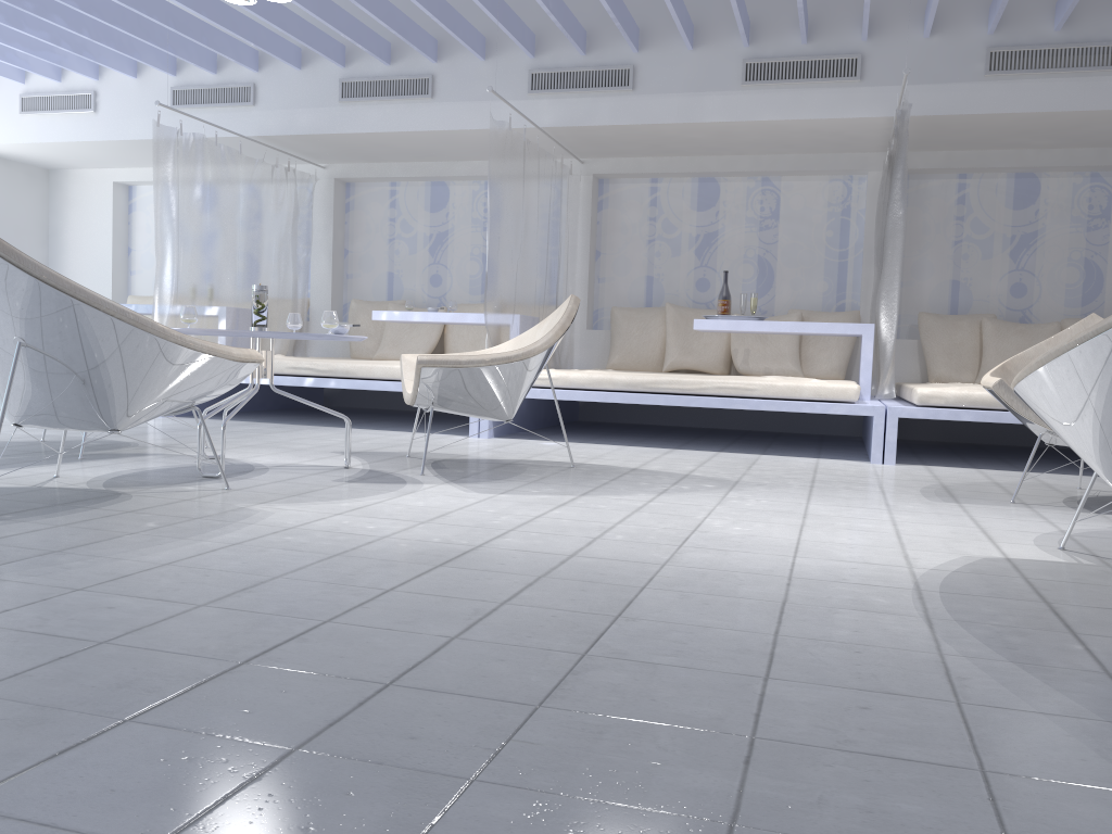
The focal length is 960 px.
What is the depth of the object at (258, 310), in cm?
380.8
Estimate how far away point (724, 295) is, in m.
6.068
